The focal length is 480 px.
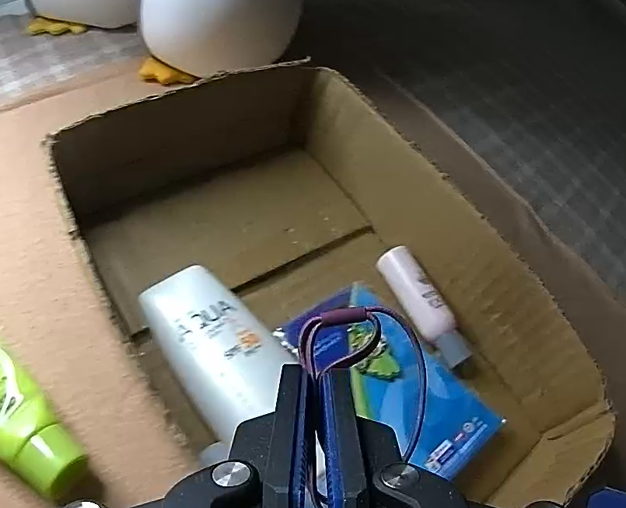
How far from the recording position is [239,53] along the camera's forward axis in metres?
0.31

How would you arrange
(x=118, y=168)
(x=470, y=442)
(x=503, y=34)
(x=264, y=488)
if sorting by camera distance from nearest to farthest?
(x=264, y=488) → (x=470, y=442) → (x=118, y=168) → (x=503, y=34)

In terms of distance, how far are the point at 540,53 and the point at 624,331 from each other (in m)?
0.42

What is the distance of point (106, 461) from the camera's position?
0.18 meters

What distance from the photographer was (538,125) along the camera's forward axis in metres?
0.43

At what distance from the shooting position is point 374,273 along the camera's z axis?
269mm

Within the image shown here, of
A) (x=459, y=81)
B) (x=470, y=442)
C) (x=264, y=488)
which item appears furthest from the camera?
(x=459, y=81)

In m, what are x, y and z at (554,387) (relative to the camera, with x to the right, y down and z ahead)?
(0.124, 0.069, 0.217)

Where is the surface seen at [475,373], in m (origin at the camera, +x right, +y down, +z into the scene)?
(0.088, 0.064, 0.243)

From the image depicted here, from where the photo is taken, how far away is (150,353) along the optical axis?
0.21m

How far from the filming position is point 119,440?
18.9 centimetres

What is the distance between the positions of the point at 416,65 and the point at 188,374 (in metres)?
0.37

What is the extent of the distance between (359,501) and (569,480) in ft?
0.48

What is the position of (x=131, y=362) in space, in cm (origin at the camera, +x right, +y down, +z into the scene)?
(-8.6, 5.1, 21.1)

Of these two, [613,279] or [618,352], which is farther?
[613,279]

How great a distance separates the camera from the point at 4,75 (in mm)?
302

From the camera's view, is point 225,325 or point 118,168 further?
point 118,168

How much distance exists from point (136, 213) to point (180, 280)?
0.06 m

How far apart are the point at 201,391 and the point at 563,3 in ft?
3.26

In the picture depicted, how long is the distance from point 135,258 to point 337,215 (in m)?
0.12

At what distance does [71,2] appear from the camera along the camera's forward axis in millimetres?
321

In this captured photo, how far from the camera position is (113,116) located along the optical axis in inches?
8.36

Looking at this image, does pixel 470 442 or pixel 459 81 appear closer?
pixel 470 442
